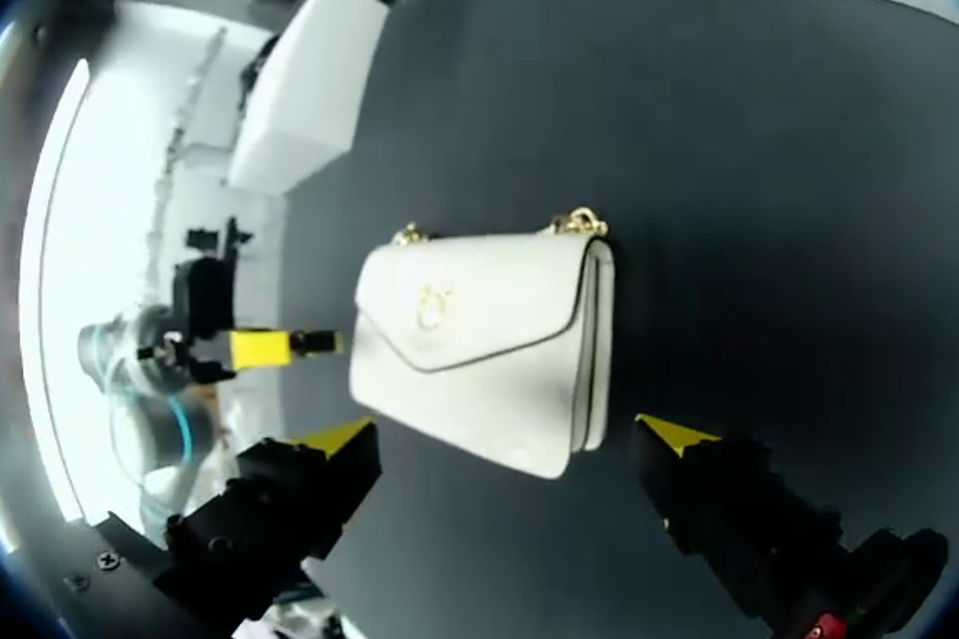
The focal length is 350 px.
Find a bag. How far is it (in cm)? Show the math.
Pixel: (486, 336)
Endpoints: (477, 455), (486, 236)
Apparent size = √((486 − 477)² + (455 − 236)²) = 219 px
True size ≈ 13.3 cm
Distance = focal length × true size / apparent size = 350 × 13.3 / 219 = 21.3 cm
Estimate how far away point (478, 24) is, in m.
0.314
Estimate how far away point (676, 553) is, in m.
0.164
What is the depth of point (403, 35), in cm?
41.2
